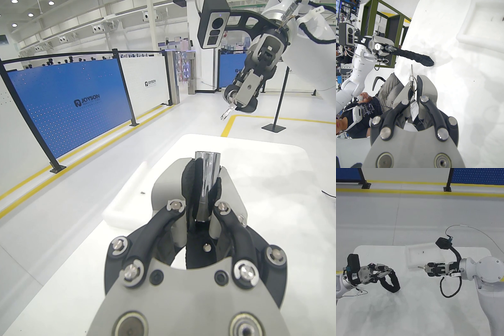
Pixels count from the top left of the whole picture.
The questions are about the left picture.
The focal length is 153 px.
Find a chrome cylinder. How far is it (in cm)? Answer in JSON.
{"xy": [206, 165], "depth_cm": 10.6}
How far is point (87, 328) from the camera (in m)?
0.237
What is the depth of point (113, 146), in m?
2.231
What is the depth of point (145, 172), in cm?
52.7
